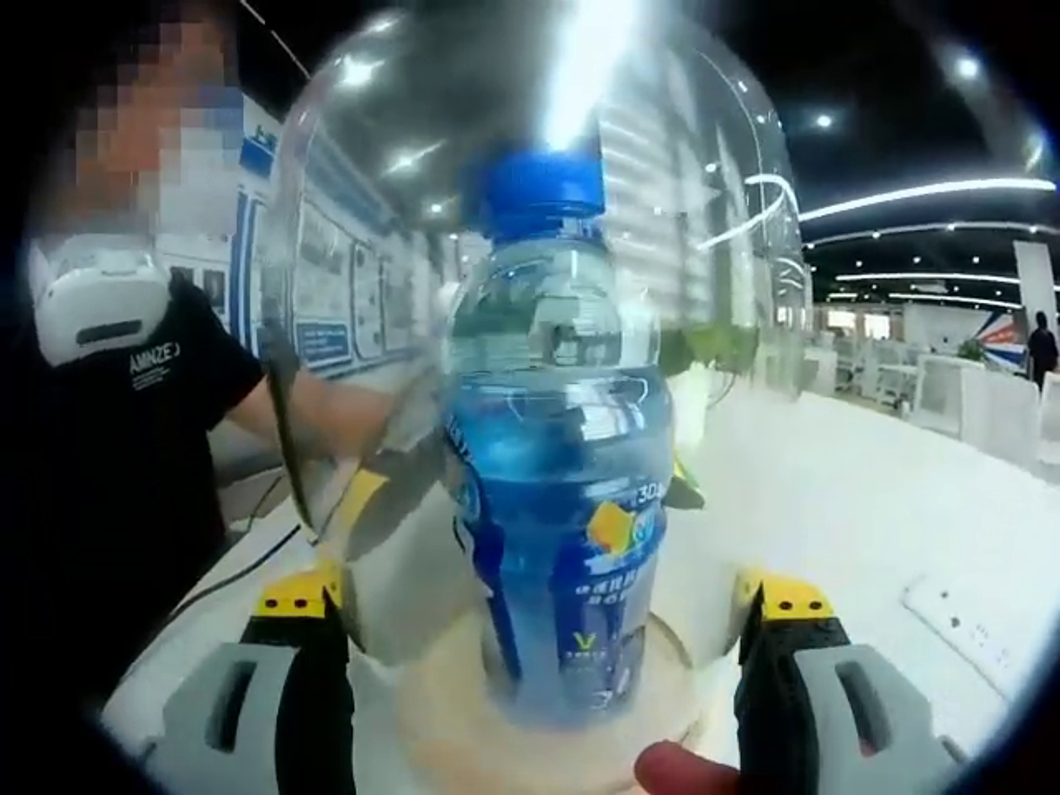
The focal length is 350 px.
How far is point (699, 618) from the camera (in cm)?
17.2
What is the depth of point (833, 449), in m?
0.417
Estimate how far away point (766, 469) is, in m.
0.390
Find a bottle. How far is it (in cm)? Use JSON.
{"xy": [557, 406], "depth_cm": 7.6}
